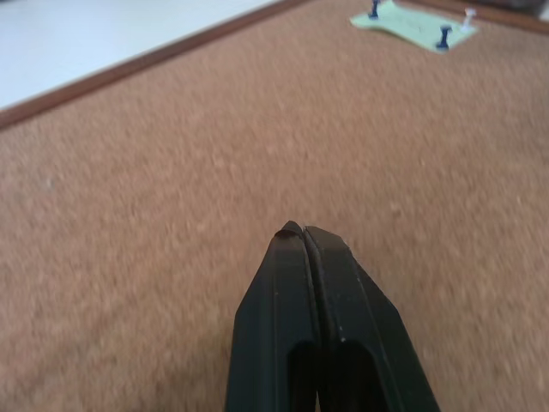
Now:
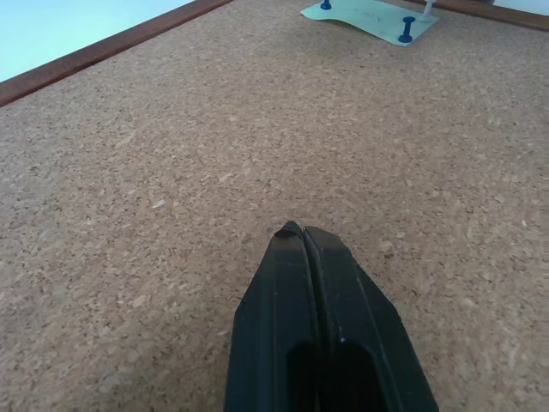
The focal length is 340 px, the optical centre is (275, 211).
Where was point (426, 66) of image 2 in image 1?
[457, 71]
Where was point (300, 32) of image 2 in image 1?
[347, 37]
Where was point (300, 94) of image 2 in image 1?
[340, 89]
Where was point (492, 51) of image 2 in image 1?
[524, 60]
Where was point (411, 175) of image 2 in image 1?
[426, 158]
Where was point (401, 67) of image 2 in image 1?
[433, 71]
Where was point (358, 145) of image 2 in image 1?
[385, 132]
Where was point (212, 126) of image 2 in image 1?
[265, 110]
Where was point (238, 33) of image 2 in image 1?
[293, 37]
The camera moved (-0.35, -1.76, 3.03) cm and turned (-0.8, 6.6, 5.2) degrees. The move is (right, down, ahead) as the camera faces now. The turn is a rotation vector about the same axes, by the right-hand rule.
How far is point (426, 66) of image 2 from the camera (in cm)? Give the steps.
Match in image 1: (457, 71)
Lens distortion: small
With the camera's turn undone = (457, 71) rotated by (0.8, -6.6, -5.2) degrees = (398, 59)
Shift in x = 398 − 426 = -28 px
Pixels from centre = 398 − 275 = 123 px
Depth = (focal length × move right − pixels from centre × move ahead) ÷ shift = (340 × (-0.35) − 123 × 3.03) ÷ (-28) = (-119 − 372.69) ÷ (-28) = -491.69 ÷ (-28) = 17.6 cm
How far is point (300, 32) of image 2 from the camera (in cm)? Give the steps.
Match in image 1: (347, 37)
Lens distortion: small
With the camera's turn undone = (347, 37) rotated by (0.8, -6.6, -5.2) degrees = (291, 30)
Shift in x = 291 − 300 = -9 px, too small to triangulate
Estimated depth ≈ 20.4 cm
